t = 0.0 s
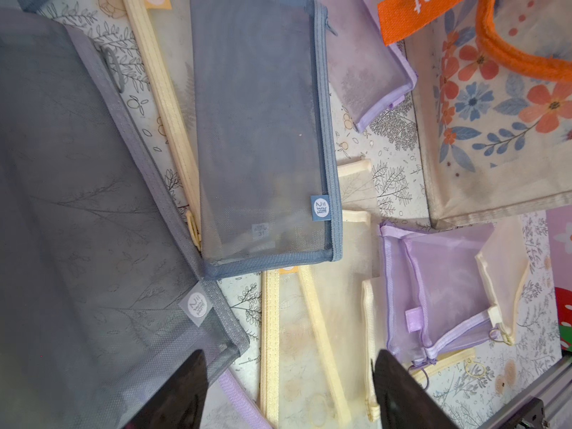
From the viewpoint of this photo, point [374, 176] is 27.5 centimetres away.
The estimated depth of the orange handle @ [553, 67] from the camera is 18.8 centimetres.
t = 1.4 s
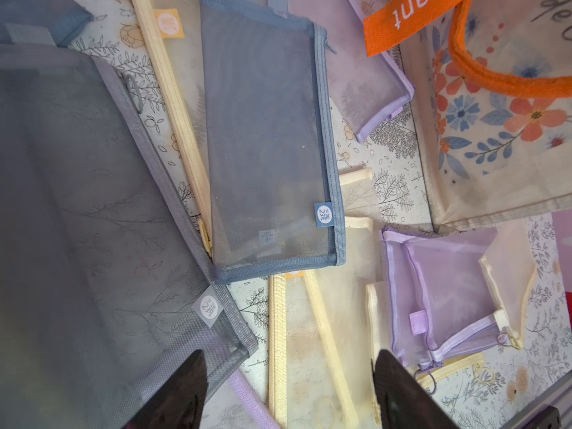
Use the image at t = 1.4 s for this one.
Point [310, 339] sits 21.8 centimetres from the camera.
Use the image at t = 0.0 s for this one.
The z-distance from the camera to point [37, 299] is 14.3 centimetres.
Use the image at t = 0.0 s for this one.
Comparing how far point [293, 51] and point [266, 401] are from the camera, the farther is point [293, 51].
